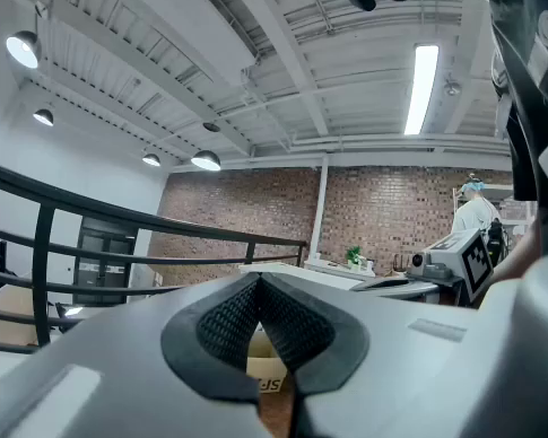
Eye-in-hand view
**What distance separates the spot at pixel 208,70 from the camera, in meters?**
1.35m

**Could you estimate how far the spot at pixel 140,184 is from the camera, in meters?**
4.14m

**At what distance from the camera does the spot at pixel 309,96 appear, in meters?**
1.62m

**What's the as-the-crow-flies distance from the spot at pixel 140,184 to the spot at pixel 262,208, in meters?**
3.92m

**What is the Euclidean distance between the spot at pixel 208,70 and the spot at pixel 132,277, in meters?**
6.02m

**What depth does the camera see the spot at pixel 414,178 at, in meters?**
2.24m

